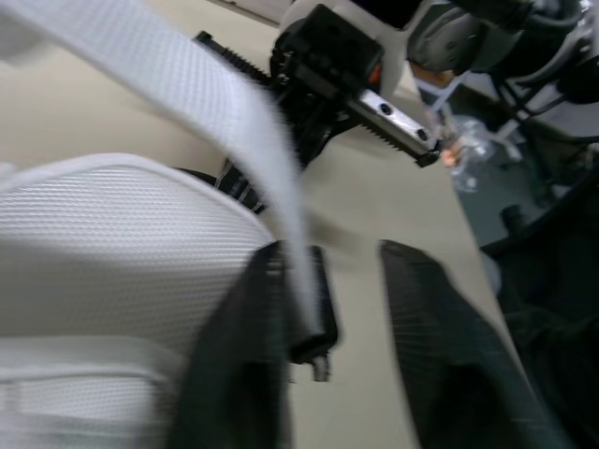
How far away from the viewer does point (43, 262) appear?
87 millimetres

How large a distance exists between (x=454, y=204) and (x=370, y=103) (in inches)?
5.46

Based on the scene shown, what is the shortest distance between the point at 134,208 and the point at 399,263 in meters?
0.068

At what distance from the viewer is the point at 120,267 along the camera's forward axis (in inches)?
3.60

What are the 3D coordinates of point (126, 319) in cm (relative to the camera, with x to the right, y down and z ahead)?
(-4.3, 2.4, 8.9)

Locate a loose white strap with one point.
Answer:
[215,112]

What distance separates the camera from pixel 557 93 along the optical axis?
29.8 cm

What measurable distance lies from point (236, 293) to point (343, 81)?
102 mm

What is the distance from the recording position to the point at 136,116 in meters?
0.189

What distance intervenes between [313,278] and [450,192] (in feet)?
0.689

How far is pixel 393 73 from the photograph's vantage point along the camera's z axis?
170 millimetres

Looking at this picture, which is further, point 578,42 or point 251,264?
point 578,42

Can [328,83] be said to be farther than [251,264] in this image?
Yes

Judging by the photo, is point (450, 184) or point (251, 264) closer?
point (251, 264)

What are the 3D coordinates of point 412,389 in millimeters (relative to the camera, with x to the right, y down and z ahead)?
(22, 32, 71)

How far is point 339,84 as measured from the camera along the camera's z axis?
0.477ft

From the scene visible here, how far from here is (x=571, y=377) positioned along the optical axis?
252 millimetres

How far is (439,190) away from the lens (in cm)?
26.3
